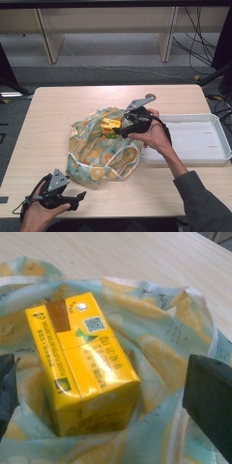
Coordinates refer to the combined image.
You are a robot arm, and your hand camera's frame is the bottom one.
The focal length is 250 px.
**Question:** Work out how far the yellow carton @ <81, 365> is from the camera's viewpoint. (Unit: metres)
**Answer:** roughly 0.120 metres

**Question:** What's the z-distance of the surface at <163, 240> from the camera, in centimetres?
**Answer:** roughly 39.3 centimetres

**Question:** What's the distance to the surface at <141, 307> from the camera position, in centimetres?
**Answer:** roughly 17.3 centimetres

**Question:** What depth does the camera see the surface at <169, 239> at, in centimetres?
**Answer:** roughly 39.5 centimetres

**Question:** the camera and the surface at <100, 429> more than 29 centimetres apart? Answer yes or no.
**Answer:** no

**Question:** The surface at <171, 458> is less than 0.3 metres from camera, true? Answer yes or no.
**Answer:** yes

